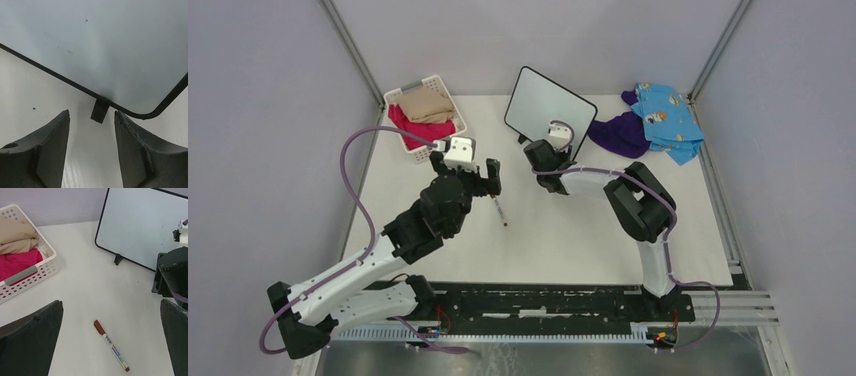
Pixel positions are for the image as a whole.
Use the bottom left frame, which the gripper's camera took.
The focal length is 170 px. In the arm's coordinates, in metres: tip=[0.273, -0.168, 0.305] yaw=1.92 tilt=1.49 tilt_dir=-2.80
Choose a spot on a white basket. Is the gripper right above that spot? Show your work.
White basket: at (22, 286)
Where the gripper would land: (107, 362)
Offset right in the picture ≈ -0.231 m
Offset up in the picture ≈ 0.185 m
Picture right, in the arm's axes = (cos(yaw), sin(yaw)) = (cos(1.92), sin(1.92)) = (-0.342, 0.940)
Picture up, in the arm's axes = (-sin(yaw), cos(yaw)) = (-0.940, -0.342)
Move = offset right × picture right + offset up × picture up = -0.231 × (-0.342, 0.940) + 0.185 × (-0.940, -0.342) = (-0.095, -0.280) m
Goal = tip + move = (0.273, -0.168) + (-0.095, -0.280) = (0.178, -0.448) m
Distance to move = √((-0.095)² + (-0.280)²) = 0.296 m
Lined up (within 0.02 m)? 0.296 ≥ 0.02, so no
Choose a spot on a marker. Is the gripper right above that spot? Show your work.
Marker: at (111, 345)
Where the gripper would land: (107, 362)
Offset right in the picture ≈ 0.009 m
Offset up in the picture ≈ 0.035 m
Picture right, in the arm's axes = (cos(yaw), sin(yaw)) = (cos(1.92), sin(1.92)) = (-0.342, 0.940)
Picture up, in the arm's axes = (-sin(yaw), cos(yaw)) = (-0.940, -0.342)
Move = offset right × picture right + offset up × picture up = 0.009 × (-0.342, 0.940) + 0.035 × (-0.940, -0.342) = (-0.036, -0.004) m
Goal = tip + move = (0.273, -0.168) + (-0.036, -0.004) = (0.237, -0.172) m
Distance to move = √((-0.036)² + (-0.004)²) = 0.036 m
Lined up (within 0.02 m)? 0.036 ≥ 0.02, so no
